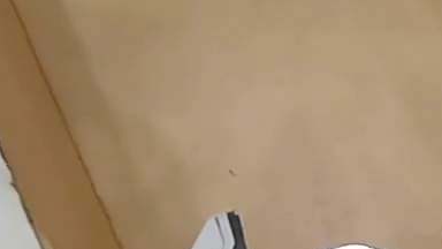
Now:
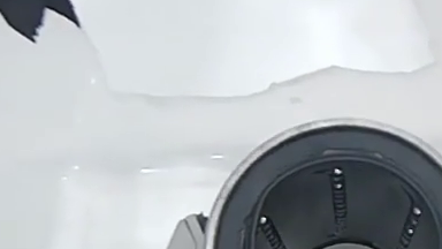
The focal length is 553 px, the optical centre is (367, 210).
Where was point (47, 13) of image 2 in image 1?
out of view
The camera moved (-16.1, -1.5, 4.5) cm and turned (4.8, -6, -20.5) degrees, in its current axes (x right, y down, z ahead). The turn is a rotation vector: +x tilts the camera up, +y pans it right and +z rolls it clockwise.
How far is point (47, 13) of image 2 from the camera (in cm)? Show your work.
Same point in image 1: out of view, so can't triangulate
Depth by eye: about 10.8 cm
